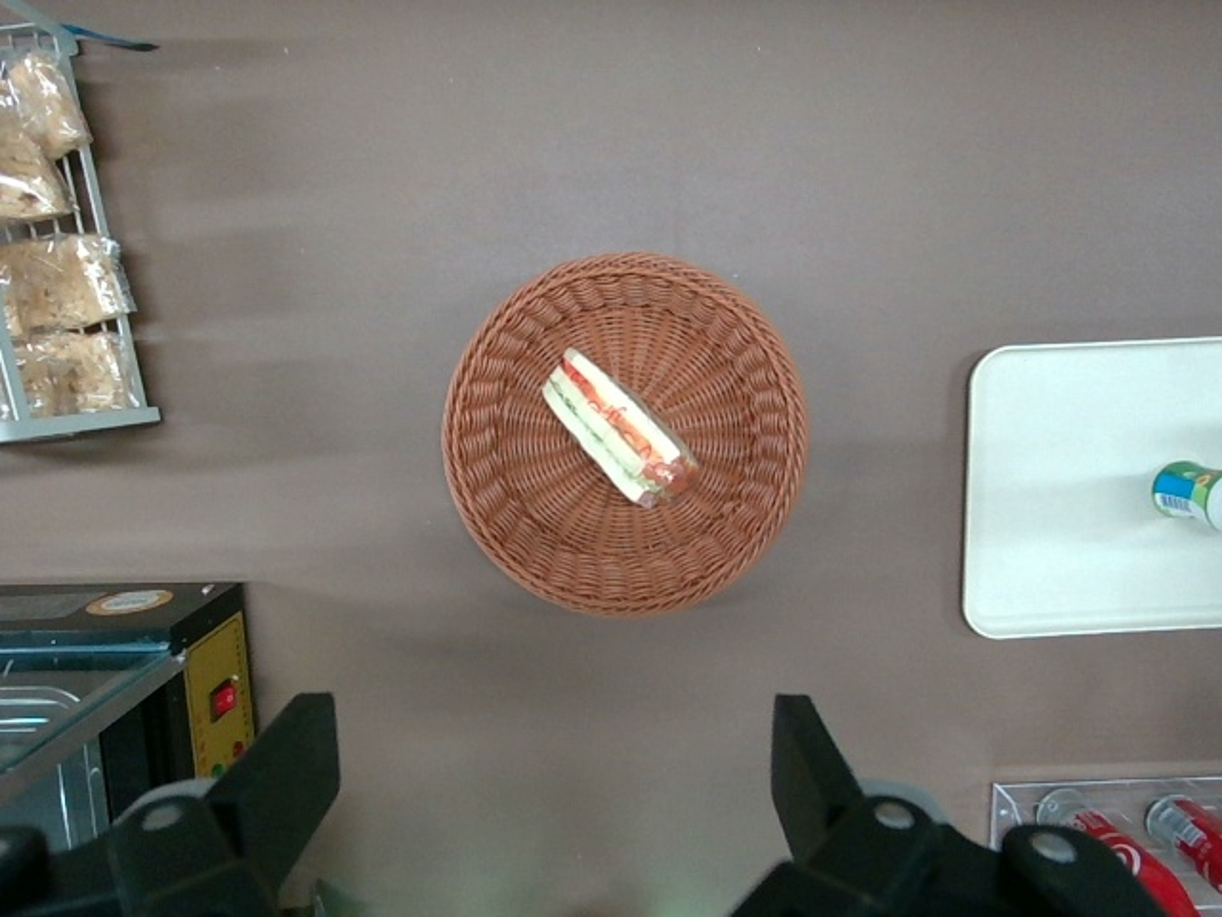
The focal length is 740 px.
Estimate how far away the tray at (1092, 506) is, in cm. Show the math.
Real size ≈ 25.4 cm
Endpoints: (1092, 342), (1092, 633)
Size in the image = 633 − 342 = 291 px
Depth = focal length × real size / size in the image = 740 × 25.4 / 291 = 64.6 cm
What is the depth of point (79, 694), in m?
0.477
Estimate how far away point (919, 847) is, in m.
0.092
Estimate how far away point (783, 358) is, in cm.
55.3
